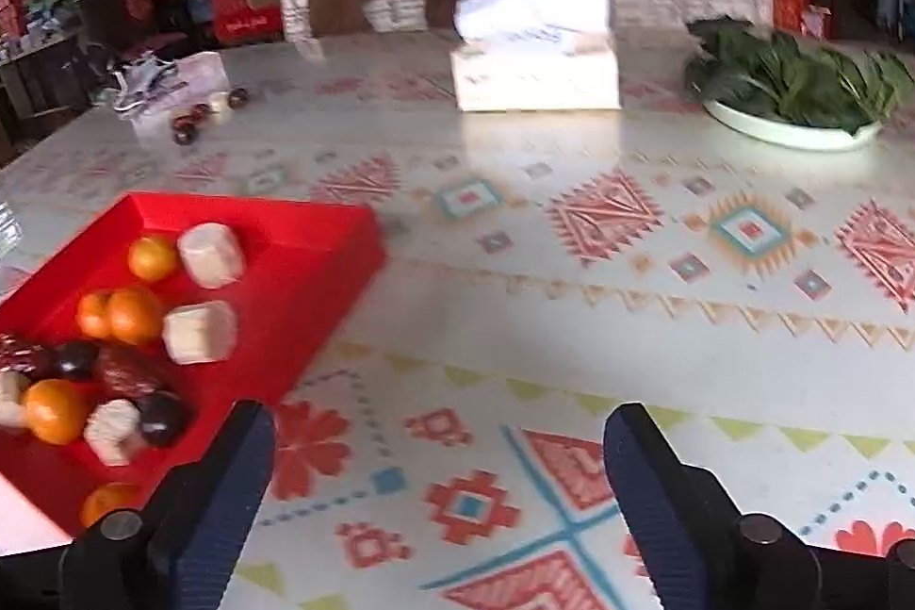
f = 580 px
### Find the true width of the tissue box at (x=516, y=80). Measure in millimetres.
About 51 mm.

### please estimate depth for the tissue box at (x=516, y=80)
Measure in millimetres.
It's about 475 mm away.

